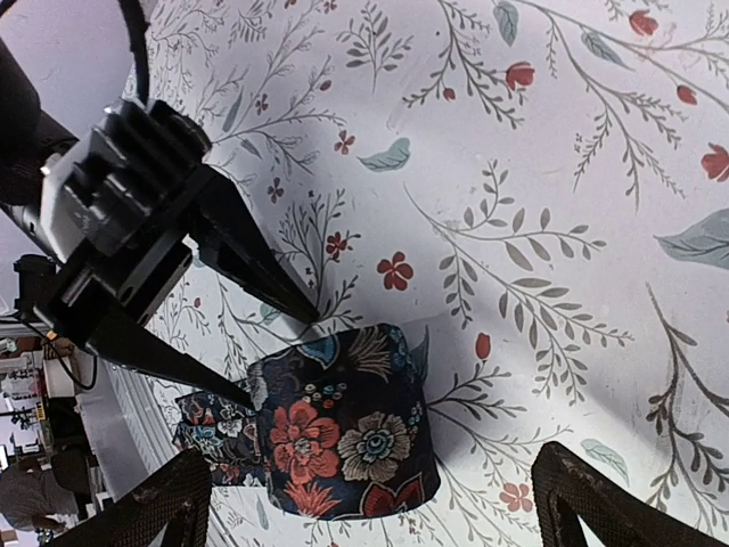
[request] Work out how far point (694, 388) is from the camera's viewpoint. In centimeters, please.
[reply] 8.8cm
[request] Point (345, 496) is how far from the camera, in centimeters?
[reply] 10.9cm
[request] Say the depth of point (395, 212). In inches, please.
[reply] 6.4in
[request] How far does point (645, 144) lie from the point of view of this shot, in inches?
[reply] 3.9in
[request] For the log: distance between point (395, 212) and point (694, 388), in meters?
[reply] 0.132m
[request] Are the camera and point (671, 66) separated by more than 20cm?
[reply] no
